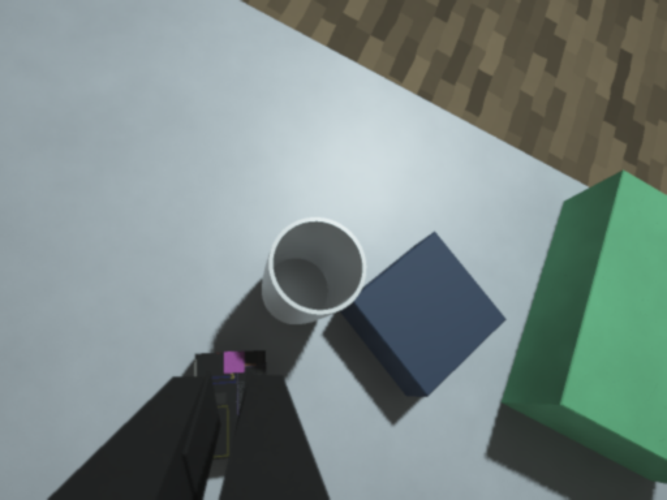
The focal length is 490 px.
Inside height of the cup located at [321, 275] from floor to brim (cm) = 6.5
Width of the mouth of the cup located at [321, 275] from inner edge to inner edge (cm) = 4.7
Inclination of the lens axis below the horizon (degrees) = 69
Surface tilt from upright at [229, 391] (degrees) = 90
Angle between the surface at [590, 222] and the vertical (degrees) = 0
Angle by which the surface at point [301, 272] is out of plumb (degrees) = 90
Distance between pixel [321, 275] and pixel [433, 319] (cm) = 7.6
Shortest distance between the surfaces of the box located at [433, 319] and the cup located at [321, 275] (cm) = 0.5
